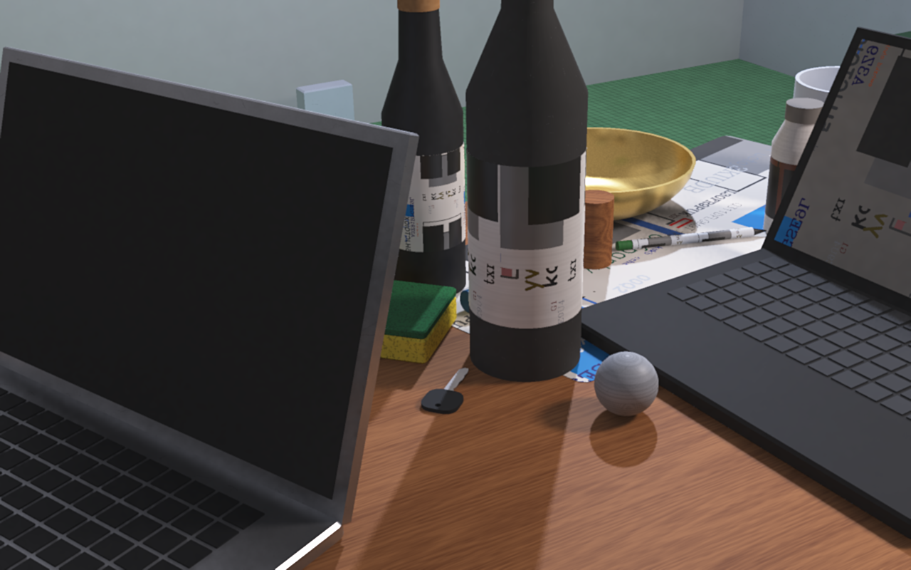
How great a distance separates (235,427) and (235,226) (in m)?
0.11

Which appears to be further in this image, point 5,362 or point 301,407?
point 5,362

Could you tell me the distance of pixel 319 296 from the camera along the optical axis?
0.62 meters

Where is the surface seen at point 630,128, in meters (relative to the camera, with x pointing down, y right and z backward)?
(-0.475, 0.533, -3.536)

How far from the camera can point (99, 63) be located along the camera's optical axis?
318.0 cm

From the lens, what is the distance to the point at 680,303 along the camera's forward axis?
84.2cm

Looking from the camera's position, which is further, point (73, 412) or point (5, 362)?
point (5, 362)

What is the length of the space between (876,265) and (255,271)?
46.4cm

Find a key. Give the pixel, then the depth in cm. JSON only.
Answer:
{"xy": [445, 396], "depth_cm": 74.9}

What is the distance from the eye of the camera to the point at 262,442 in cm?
64.8

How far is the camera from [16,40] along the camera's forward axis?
305.7 cm

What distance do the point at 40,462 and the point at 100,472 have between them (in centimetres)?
3.9

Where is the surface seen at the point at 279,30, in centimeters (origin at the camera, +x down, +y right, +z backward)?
(-73.8, -51.3, -338.6)

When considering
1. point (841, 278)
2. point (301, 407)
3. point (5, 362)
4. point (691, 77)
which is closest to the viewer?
point (301, 407)

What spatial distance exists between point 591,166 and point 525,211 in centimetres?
40.0

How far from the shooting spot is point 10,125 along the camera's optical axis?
2.509 feet

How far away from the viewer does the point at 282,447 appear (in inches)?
25.16

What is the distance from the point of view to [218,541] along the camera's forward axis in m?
0.60

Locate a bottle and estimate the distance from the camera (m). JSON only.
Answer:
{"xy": [438, 151], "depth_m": 0.833}
